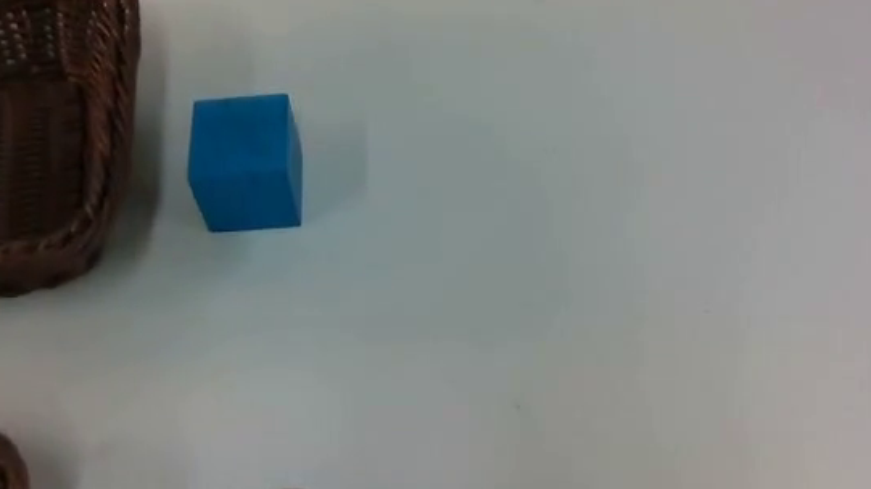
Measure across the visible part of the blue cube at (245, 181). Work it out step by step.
Actual span ≈ 6.7 cm
Edge pixels: (245, 97), (245, 229)
Apparent span = 229 - 97 = 132 px
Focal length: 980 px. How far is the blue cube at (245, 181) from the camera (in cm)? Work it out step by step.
Distance from the camera = focal length * actual span / apparent span = 980 * 6.7 / 132 = 49.7 cm
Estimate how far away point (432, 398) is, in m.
0.457
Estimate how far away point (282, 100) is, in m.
0.494
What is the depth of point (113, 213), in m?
0.457
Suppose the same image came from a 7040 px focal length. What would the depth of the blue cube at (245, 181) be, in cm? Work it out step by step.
Distance from the camera = focal length * actual span / apparent span = 7040 * 6.7 / 132 = 357.3 cm
